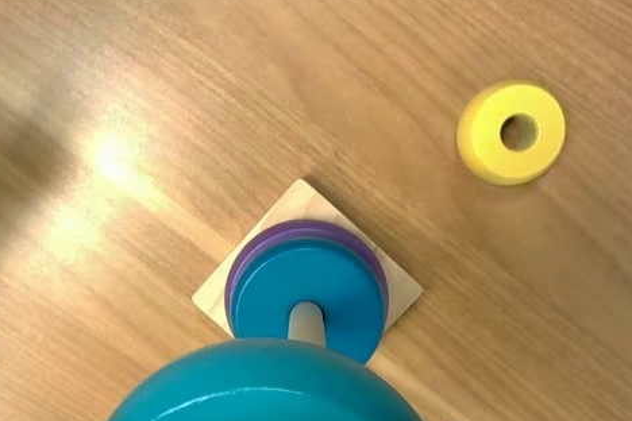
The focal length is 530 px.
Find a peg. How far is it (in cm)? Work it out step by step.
Position in the image: (308, 323)
Edge pixels: (289, 325), (323, 325)
Span in pixels = 323 - 289 = 34 px
True span ~ 1.3 cm
Distance from the camera = focal length * true span / span in pixels = 530 * 1.3 / 34 = 20.3 cm
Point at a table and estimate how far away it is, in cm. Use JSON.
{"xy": [592, 302], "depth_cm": 27.5}
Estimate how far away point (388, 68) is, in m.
0.260
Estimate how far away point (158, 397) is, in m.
0.083
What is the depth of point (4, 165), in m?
0.282
